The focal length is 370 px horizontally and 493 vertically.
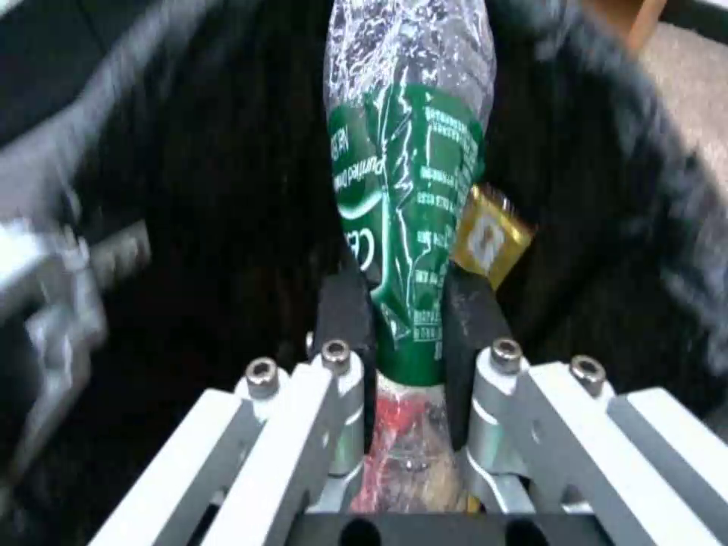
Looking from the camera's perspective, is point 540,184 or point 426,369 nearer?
point 426,369

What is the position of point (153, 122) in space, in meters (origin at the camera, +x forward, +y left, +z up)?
(0.149, 0.086, 0.046)

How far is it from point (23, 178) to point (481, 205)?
521 mm

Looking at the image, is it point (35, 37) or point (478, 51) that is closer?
point (478, 51)

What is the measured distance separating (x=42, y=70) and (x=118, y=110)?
0.40 m

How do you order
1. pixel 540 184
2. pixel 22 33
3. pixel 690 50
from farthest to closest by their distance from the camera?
pixel 690 50 → pixel 22 33 → pixel 540 184

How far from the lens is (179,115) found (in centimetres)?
15.6

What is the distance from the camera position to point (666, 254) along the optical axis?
0.14 meters

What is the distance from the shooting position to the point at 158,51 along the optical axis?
0.14 metres

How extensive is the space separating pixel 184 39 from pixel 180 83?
0.01m

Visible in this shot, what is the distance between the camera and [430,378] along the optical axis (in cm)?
10.8

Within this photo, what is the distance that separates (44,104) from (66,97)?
0.074ft

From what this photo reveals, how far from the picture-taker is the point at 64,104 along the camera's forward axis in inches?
17.34

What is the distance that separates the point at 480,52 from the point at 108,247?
14.4 cm

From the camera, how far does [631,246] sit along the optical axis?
0.16 meters

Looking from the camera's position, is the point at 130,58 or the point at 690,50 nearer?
the point at 130,58

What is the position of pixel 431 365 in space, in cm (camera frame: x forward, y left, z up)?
(10.8, -1.9, -2.0)

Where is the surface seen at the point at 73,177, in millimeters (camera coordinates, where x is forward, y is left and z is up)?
(136, 108, 27)

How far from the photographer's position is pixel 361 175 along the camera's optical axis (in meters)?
0.11

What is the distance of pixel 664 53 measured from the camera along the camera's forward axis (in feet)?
2.67

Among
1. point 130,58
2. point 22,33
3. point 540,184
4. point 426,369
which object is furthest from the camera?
point 22,33

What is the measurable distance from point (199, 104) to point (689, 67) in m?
1.03

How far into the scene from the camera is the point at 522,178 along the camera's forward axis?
20.5 cm
